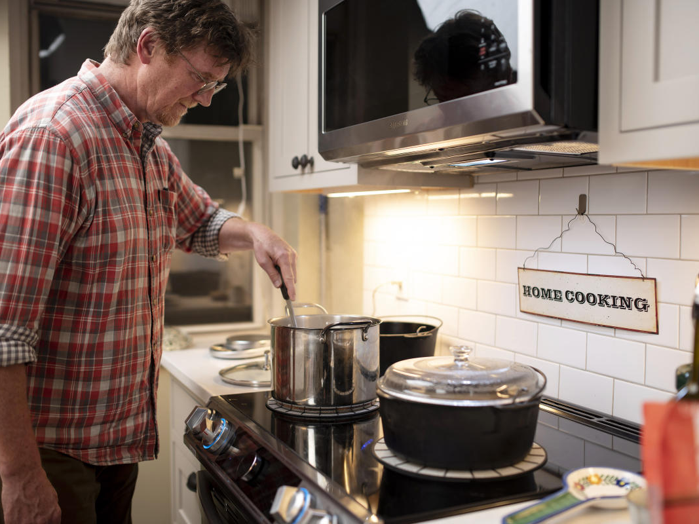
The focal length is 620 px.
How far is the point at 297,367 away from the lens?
135 centimetres

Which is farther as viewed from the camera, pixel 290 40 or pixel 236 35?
pixel 290 40

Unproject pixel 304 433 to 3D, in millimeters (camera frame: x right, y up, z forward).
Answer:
(-91, -352, 1270)

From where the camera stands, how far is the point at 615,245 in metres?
1.38

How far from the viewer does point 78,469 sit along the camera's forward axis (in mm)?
1280

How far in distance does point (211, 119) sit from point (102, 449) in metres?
1.82

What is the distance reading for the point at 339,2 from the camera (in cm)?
159

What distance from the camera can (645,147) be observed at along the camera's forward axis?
94cm

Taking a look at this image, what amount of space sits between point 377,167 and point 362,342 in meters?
0.54

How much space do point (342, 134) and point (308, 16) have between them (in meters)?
0.57

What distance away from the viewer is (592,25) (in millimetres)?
1047

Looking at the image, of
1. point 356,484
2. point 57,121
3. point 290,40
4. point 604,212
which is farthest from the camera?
point 290,40

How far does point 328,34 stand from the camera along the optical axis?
1656 mm

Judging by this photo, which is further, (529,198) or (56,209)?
(529,198)

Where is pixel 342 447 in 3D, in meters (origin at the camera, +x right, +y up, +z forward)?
(-0.01, -0.35, 1.19)

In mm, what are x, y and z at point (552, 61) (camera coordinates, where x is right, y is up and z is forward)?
(330, 326, 1012)

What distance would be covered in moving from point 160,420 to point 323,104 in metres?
1.61

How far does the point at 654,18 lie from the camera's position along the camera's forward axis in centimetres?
93

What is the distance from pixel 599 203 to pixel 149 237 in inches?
40.1

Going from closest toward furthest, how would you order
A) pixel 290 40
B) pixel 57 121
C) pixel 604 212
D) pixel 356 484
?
pixel 356 484, pixel 57 121, pixel 604 212, pixel 290 40

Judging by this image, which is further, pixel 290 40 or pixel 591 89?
pixel 290 40

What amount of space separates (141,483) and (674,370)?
2.13 meters

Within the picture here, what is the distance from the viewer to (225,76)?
4.78ft
